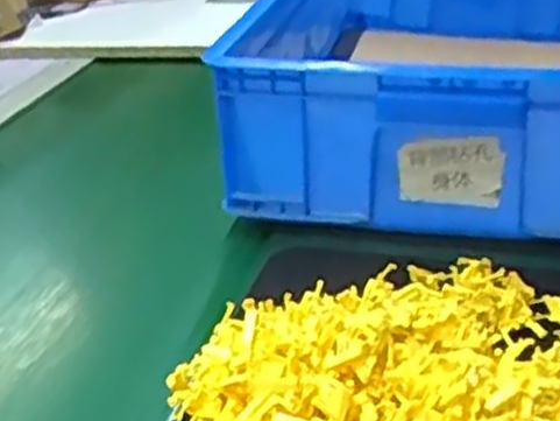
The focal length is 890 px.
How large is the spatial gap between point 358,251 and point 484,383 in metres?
0.220

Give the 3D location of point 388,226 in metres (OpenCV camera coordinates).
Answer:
(0.087, 0.013, 0.714)

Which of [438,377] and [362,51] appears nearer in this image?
[438,377]

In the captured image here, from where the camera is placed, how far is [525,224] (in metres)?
0.693

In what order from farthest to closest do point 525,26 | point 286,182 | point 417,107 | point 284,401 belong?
point 525,26, point 286,182, point 417,107, point 284,401

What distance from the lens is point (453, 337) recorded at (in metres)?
0.541

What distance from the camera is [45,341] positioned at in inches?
24.75

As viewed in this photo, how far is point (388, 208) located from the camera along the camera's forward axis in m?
0.707

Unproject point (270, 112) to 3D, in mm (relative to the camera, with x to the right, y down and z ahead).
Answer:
(-7, -76, 696)

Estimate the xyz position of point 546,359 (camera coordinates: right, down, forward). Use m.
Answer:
(0.163, 0.091, 0.538)

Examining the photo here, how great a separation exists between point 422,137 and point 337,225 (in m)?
0.105

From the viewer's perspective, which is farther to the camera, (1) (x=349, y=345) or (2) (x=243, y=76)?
(2) (x=243, y=76)

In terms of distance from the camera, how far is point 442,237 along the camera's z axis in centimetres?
70.7

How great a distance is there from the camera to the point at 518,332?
1.901ft

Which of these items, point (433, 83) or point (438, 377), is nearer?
point (438, 377)

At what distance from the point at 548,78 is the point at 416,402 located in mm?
269

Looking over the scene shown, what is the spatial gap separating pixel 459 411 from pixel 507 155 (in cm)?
26.4

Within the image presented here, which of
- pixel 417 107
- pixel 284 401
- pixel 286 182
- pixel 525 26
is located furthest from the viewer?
pixel 525 26

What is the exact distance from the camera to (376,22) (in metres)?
1.185

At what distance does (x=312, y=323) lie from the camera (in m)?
0.523

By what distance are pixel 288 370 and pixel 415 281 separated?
15.9cm

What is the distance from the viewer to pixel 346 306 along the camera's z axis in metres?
0.563

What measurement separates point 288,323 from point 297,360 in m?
0.045
